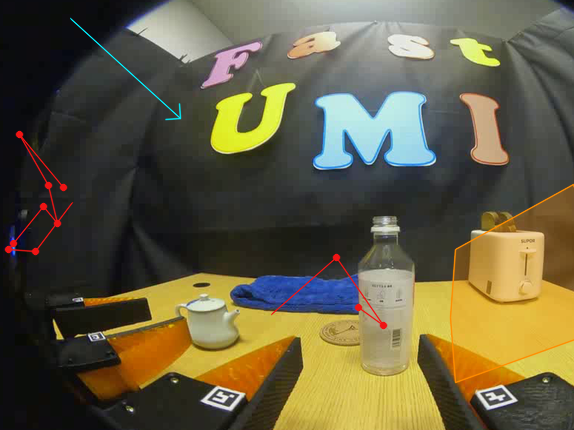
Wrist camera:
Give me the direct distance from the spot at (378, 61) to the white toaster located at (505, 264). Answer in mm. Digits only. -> 891
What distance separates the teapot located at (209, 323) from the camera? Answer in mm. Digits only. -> 291
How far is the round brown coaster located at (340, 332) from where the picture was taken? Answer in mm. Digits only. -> 322
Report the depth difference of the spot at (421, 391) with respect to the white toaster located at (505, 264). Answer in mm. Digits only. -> -148
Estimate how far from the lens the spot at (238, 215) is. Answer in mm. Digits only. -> 829
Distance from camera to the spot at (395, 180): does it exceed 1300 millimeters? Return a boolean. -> False
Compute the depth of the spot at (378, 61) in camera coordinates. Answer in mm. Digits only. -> 686
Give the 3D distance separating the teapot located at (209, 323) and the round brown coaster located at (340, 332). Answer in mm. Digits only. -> 202
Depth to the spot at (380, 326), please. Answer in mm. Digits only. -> 185
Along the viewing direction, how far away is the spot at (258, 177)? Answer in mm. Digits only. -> 804
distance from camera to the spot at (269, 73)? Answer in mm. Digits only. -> 865
